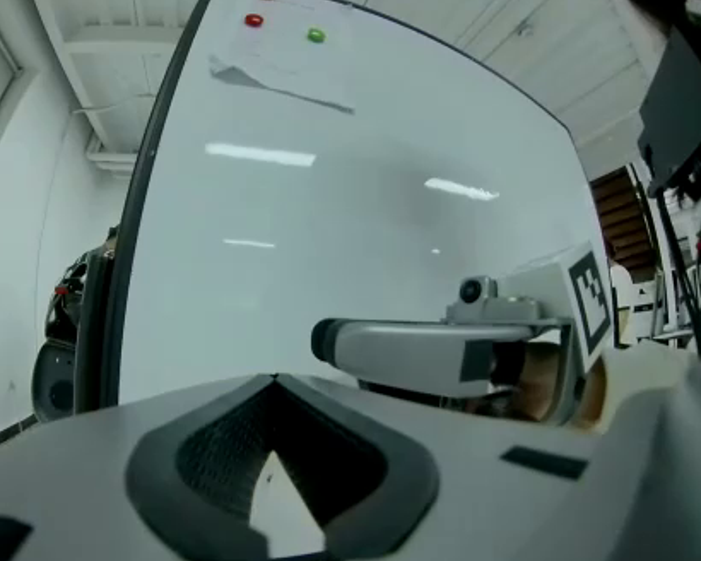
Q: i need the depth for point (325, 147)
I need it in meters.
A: The camera is 0.279 meters from point (325, 147).
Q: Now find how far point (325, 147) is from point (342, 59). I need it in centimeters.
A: Looks like 19.0 centimeters.
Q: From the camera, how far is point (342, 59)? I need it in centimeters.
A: Somewhere near 32.1 centimeters.
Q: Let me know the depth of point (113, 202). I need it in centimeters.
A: Depth: 205.8 centimeters.
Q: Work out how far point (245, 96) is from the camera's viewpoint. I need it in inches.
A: Depth: 9.4 inches.
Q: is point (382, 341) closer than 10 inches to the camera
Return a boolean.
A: true
